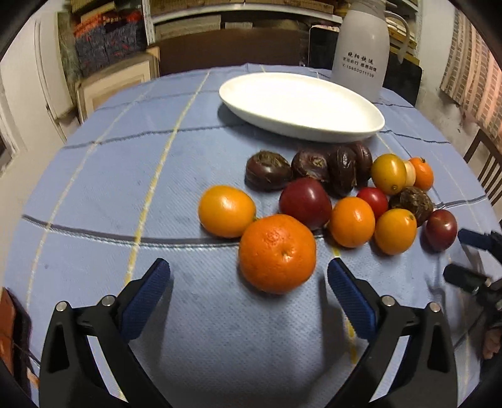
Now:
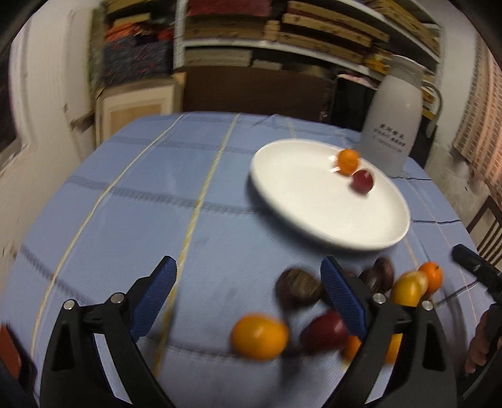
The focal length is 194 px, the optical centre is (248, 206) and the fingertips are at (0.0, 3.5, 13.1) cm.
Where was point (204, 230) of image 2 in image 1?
[179, 145]
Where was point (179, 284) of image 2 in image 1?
[156, 187]
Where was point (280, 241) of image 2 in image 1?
[251, 141]
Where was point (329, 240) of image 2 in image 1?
[299, 131]
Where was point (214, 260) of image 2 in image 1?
[188, 163]
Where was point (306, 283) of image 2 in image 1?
[271, 158]
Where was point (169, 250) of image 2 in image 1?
[148, 166]
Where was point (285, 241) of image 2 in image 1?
[255, 140]
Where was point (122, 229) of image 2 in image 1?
[107, 165]
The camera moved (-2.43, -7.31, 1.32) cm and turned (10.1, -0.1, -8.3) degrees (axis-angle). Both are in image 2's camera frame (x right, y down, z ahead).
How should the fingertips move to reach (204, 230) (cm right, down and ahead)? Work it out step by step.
In image 1: (179, 145)
Lens distortion: too large to triangulate
Depth: about 21.3 cm
Right of the camera = (x - centre x) * depth / focal length = (204 - 248) * 21.3 / 194 = -4.8 cm
Down from the camera = (y - centre y) * depth / focal length = (230 - 206) * 21.3 / 194 = 2.6 cm
From the fingertips = (right, down, depth) - fingertips = (-4.8, 2.6, 21.3) - (0.0, 3.5, 13.1) = (-4.8, -0.9, 8.2) cm
Between the fingers? no
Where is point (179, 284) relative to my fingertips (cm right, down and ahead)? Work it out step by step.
In image 1: (156, 187)
Lens distortion: too large to triangulate
Depth: about 16.2 cm
Right of the camera: about -6.4 cm
Down from the camera: about 7.3 cm
From the fingertips = (right, down, depth) - fingertips = (-6.4, 7.3, 16.2) - (0.0, 3.5, 13.1) = (-6.4, 3.8, 3.1) cm
Between the fingers? no
